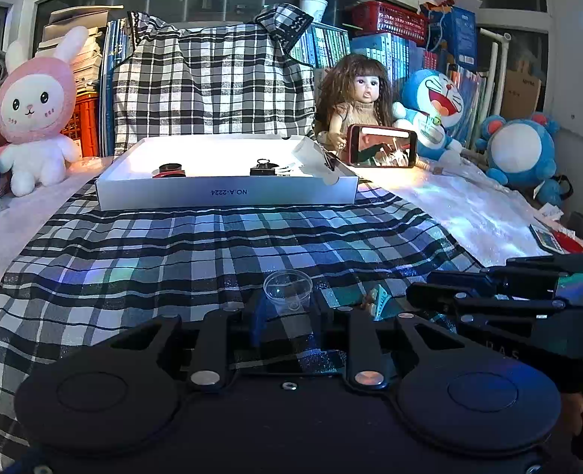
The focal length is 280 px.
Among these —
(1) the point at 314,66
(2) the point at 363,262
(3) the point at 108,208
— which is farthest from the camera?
(1) the point at 314,66

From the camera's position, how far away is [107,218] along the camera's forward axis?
24.7cm

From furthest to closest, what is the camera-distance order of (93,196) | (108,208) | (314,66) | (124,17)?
(314,66) → (124,17) → (93,196) → (108,208)

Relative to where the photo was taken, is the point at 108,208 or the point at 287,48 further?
the point at 287,48

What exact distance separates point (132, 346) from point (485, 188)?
1.954 ft

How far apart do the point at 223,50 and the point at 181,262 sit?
1.487 feet

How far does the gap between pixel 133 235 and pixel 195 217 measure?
6.5 centimetres

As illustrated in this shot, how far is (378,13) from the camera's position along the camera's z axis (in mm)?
527

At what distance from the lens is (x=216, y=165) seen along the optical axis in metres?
0.41

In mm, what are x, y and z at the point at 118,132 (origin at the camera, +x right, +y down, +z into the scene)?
(-315, -189, 414)

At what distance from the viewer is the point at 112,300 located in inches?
6.26

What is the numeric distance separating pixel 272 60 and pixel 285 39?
52mm

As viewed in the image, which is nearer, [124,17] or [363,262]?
[363,262]

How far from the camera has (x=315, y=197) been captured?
1.029ft

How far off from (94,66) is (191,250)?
0.47 metres

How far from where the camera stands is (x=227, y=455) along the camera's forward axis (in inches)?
1.49

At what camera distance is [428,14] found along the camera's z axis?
1.899 feet

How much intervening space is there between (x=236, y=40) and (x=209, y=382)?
1.902ft

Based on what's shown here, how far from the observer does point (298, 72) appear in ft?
1.56

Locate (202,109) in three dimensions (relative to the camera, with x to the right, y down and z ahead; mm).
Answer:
(-161, -229, 451)

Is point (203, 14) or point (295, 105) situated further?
point (203, 14)

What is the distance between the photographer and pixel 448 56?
0.60 meters

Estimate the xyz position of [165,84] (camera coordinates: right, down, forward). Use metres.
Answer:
(-0.231, -0.278, 0.418)
